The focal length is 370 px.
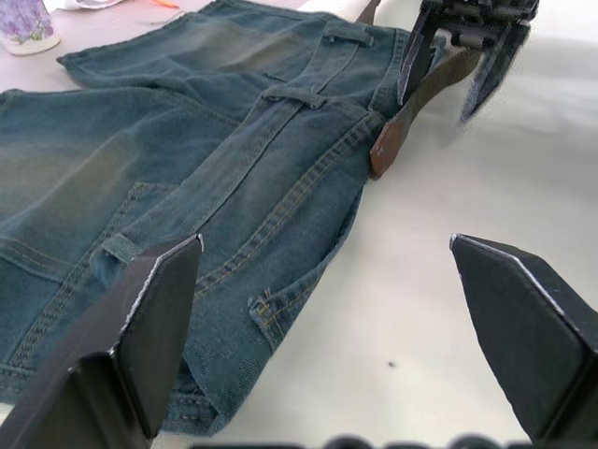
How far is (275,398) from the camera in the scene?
0.172 m

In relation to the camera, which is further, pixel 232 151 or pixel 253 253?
pixel 232 151

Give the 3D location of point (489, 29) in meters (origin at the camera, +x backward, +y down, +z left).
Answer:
(-0.262, -0.136, -0.137)

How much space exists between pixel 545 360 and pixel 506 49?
0.837 feet

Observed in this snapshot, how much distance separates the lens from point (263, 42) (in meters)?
0.429

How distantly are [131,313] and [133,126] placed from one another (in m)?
0.301

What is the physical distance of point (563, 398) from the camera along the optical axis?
0.061 meters

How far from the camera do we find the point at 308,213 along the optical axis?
0.234 metres

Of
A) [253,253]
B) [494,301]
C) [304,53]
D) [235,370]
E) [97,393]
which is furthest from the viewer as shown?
[304,53]

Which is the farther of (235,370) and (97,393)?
(235,370)

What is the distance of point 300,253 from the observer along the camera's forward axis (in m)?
0.215

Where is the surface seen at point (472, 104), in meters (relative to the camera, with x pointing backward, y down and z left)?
(-0.263, -0.083, -0.125)

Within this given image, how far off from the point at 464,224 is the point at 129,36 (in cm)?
48.7

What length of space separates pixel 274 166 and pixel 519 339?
207mm

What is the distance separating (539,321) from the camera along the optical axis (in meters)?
0.067

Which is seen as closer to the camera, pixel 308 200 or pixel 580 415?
pixel 580 415

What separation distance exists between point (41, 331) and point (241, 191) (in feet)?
0.460

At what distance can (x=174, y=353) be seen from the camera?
3.05 inches

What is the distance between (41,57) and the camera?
46.2 centimetres

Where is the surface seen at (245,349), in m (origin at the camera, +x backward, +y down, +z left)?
(-0.177, 0.062, 0.026)

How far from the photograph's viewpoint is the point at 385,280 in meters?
0.214

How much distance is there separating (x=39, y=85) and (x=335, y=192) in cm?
38.6

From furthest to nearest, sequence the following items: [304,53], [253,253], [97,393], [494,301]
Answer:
[304,53], [253,253], [494,301], [97,393]
